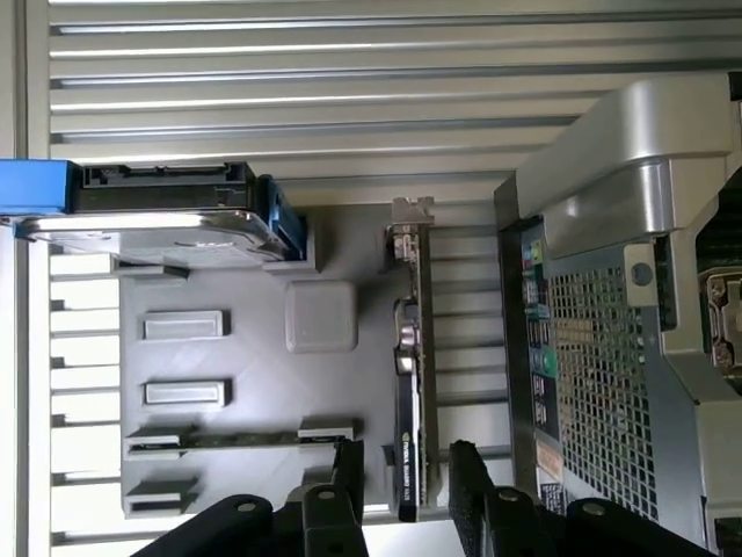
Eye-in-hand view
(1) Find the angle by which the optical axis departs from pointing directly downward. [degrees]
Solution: Approx. 4°.
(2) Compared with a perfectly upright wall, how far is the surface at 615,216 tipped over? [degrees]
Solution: Approx. 4°.
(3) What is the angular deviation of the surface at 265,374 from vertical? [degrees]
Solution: Approx. 88°.
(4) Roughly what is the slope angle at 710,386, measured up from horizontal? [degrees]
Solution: Approx. 45°.
